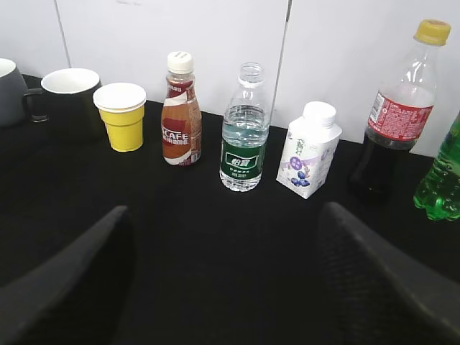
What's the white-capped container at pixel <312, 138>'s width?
My estimate is 6.5 centimetres.
